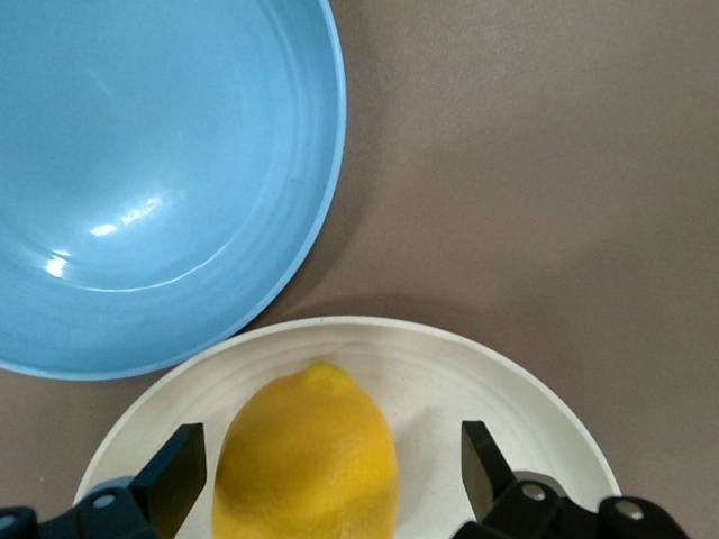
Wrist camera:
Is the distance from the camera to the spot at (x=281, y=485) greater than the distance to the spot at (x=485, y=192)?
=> no
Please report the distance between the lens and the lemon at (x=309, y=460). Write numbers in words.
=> thirteen centimetres
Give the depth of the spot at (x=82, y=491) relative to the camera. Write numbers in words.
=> seventeen centimetres
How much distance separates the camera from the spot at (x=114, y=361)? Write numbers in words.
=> sixteen centimetres
